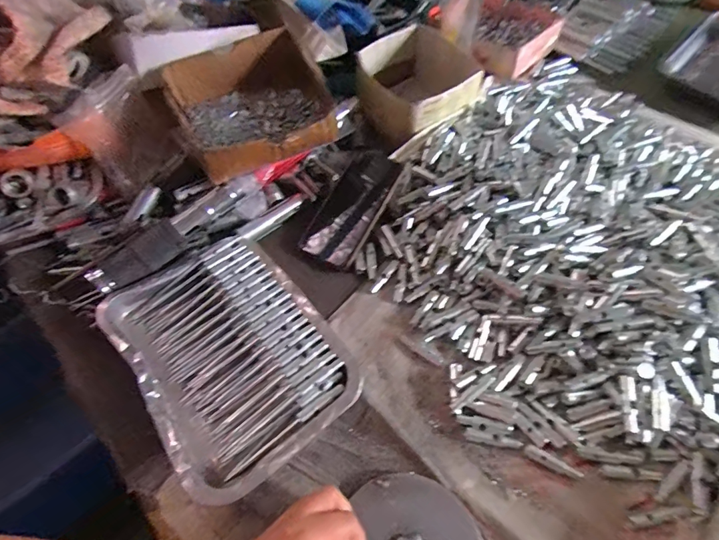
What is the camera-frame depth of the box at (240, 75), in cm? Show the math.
Opposite edges: (175, 136), (325, 81)
Real size parallel to the image plane ≈ 19.6 cm
Apparent size = √((325 − 175)² + (136 − 81)²) = 160 px
Focal length ≈ 420 px
Distance from the camera = focal length × real size ÷ apparent size = 420 × 19.6 ÷ 160 = 51.5 cm
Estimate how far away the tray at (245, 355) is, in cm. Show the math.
Opposite edges: (183, 260), (289, 460)
Real size parallel to the image plane ≈ 23.6 cm
Apparent size = √((289 − 183)² + (460 − 260)²) = 226 px
Distance from the camera = focal length × real size ÷ apparent size = 420 × 23.6 ÷ 226 = 43.9 cm
